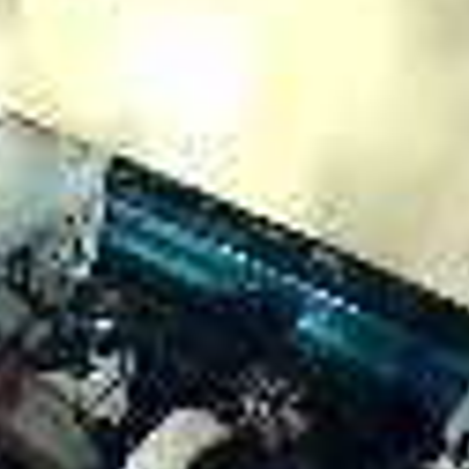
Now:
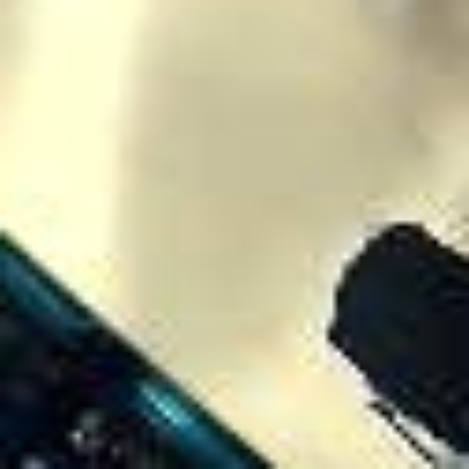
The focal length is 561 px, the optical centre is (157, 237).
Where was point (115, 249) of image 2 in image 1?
[310, 162]
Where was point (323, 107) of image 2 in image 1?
[435, 33]
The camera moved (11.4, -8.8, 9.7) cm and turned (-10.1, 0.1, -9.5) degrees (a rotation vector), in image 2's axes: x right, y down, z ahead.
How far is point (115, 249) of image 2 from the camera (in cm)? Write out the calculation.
In image 1: (310, 162)
Lens distortion: small
Without the rotation = (310, 162) rotated by (10.1, -0.1, 9.5) degrees = (333, 86)
Disparity in x = 333 − 115 = 218 px
Pixels from centre = 333 − 157 = 176 px
Depth = (focal length × move right − pixels from centre × move ahead) ÷ disparity = (561 × 11.4 − 176 × 9.7) ÷ 218 = (6395.4 − 1707.2) ÷ 218 = 4688.2 ÷ 218 = 21.5 cm
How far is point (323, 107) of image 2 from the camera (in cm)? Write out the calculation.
In image 1: (435, 33)
Lens distortion: too large to triangulate
Depth ≈ 13.6 cm
